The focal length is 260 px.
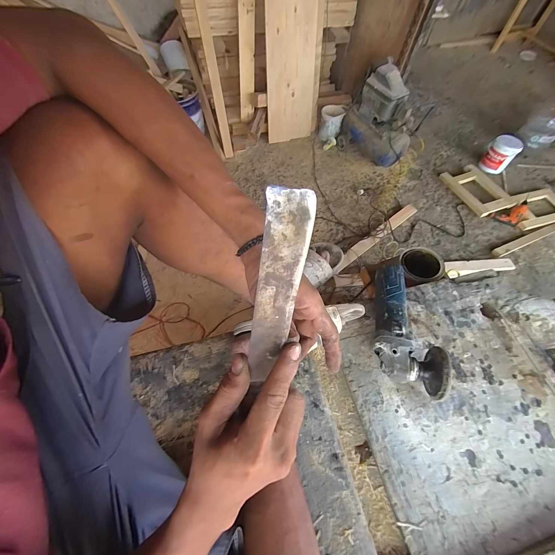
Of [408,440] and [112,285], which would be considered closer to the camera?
[112,285]

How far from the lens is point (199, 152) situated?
25.1cm

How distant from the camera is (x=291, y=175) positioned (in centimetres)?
191.2

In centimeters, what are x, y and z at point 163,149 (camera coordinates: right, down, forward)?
(-10.6, -11.8, 24.4)

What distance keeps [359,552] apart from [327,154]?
2.20 m

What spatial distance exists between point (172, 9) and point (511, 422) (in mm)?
2900

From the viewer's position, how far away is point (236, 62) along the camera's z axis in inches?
76.91

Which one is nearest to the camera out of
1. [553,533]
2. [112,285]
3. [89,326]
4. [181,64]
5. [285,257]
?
[285,257]

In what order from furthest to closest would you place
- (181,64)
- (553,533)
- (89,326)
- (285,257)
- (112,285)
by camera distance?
(181,64) > (553,533) > (112,285) > (89,326) > (285,257)

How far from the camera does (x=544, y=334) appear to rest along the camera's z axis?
0.58m

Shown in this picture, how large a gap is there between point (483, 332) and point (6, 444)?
2.589ft

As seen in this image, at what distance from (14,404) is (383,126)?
2.14m

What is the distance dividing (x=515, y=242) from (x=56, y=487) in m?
2.31

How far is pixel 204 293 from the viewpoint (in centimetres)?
146.0

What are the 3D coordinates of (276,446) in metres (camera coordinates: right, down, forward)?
(0.000, 0.128, 0.198)

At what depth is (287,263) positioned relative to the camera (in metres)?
0.17

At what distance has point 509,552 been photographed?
413 mm

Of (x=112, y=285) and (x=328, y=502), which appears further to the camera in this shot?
(x=328, y=502)

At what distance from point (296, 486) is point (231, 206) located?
0.43 meters

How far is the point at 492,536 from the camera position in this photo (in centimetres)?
42.3

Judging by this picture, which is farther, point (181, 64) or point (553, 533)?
point (181, 64)

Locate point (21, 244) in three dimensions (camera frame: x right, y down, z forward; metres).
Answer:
(-0.237, -0.030, 0.244)

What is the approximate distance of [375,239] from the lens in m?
1.59
